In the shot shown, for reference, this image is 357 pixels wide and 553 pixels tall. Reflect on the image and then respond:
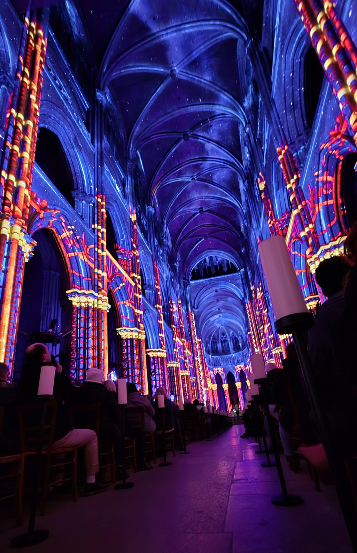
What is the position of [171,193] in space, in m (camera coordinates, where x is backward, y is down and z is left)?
(-21.25, -5.79, 0.52)

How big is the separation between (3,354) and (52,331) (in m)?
5.47

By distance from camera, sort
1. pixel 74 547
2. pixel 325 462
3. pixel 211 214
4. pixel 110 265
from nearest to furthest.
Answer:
pixel 325 462, pixel 74 547, pixel 110 265, pixel 211 214

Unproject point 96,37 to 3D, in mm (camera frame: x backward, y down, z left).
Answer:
(-11586, -9067, 3112)

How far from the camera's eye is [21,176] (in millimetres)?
5410

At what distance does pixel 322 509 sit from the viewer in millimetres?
1577

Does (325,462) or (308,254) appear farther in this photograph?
(308,254)

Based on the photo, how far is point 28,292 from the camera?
35.8 ft

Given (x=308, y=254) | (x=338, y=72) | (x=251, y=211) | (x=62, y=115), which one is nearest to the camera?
(x=338, y=72)

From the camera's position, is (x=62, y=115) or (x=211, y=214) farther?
(x=211, y=214)

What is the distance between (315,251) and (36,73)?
7.00 metres

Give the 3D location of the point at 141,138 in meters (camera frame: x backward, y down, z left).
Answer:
(-15.50, -7.00, 1.87)

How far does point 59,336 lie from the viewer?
845 cm

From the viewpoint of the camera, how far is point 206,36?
12.6 metres

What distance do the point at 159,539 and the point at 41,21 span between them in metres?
9.35

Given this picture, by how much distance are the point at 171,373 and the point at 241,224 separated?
13615mm

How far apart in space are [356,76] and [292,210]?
4.13 m

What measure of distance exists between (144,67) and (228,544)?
610 inches

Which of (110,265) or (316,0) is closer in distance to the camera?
(316,0)

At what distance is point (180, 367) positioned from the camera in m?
19.1

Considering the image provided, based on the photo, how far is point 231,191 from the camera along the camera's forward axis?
70.9 feet

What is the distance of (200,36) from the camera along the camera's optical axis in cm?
1265

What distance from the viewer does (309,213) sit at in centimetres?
709
